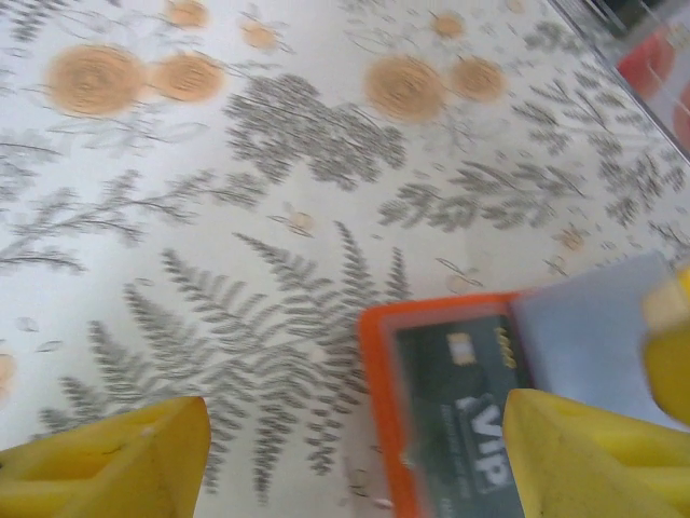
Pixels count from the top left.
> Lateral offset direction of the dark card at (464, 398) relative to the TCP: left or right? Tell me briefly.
From what I can see, right.
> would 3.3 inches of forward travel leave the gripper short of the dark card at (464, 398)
No.
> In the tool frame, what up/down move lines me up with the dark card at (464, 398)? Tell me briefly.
Move the gripper 1.5 inches down.
